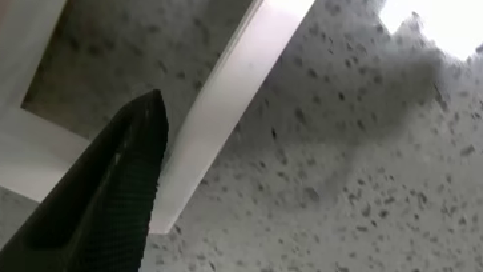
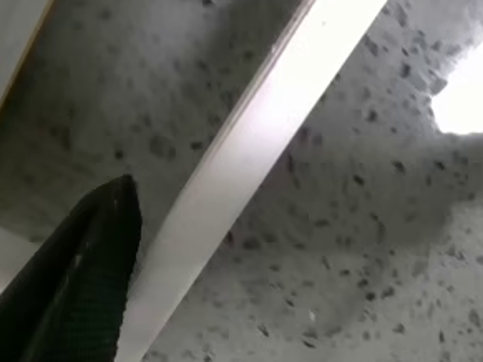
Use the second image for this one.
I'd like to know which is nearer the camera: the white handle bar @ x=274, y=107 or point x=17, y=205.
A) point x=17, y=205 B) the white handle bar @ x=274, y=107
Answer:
B
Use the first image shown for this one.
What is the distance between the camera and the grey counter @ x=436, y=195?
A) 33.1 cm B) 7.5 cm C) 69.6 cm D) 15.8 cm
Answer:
D
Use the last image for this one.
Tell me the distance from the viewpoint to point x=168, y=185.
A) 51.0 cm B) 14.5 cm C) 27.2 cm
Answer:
B
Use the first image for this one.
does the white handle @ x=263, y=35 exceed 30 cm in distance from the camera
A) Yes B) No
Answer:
B
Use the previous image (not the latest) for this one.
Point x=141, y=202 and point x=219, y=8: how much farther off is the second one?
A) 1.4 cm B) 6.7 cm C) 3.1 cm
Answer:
C
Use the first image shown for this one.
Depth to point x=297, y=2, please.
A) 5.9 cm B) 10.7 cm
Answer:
B
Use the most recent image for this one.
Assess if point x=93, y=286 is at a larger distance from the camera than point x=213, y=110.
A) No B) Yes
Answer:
A
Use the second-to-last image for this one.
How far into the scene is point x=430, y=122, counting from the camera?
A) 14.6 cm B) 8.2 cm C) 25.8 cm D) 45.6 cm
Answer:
A
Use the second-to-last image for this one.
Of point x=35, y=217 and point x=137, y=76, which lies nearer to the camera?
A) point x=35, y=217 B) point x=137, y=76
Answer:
A
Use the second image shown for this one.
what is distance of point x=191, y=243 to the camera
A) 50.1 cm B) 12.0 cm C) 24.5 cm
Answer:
B
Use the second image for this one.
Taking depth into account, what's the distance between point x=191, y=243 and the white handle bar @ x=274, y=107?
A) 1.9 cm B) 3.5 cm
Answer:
B
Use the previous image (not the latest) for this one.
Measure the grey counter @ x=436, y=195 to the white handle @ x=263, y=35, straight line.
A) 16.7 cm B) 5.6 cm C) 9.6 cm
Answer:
C
